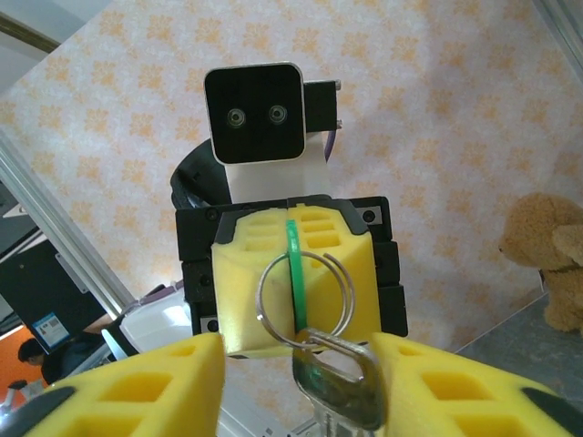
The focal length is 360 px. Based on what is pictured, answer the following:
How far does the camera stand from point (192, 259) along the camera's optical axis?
0.538 ft

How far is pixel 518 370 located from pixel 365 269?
0.602 m

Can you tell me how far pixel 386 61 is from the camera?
0.683 metres

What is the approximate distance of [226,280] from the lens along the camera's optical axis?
10.4 cm

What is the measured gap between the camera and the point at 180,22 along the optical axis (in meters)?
0.685

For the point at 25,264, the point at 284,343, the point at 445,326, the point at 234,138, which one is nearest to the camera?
the point at 284,343

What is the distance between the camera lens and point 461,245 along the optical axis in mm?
725

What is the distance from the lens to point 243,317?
3.87 inches

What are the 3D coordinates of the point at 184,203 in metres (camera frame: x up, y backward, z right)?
(0.009, -0.252, -0.078)

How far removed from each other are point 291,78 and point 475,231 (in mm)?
685

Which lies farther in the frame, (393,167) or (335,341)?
(393,167)

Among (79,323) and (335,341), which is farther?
(79,323)

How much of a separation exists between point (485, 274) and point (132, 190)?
29.44 inches

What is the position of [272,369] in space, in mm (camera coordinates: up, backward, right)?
(-332, -766, -48)

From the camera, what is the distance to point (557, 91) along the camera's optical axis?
0.683 metres

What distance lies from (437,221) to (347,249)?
0.673 m

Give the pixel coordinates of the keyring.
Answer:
[261,297]

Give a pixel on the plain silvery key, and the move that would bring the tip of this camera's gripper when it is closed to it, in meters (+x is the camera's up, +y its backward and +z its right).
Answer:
[345, 397], offset (-0.006, 0.013, 0.011)

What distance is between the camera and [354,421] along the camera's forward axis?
0.258ft
